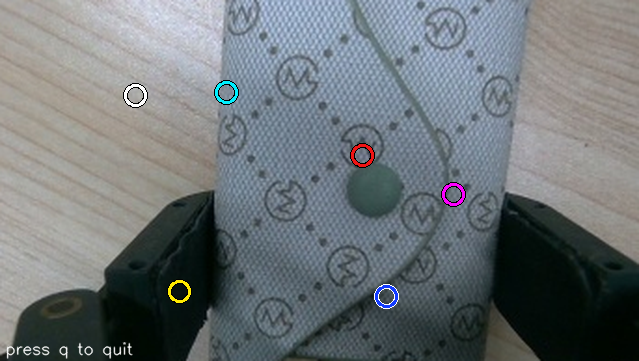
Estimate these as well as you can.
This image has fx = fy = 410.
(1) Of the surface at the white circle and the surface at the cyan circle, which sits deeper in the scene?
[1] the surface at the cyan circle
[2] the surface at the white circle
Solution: [2]
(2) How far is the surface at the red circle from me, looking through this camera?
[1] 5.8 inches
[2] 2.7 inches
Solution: [2]
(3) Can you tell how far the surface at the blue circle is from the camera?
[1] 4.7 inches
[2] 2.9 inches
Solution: [2]
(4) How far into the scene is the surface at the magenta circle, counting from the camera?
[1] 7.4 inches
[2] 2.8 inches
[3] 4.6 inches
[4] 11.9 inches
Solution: [2]
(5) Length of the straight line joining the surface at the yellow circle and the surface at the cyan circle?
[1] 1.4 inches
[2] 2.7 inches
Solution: [1]
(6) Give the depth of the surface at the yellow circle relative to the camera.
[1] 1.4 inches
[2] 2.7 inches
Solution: [2]
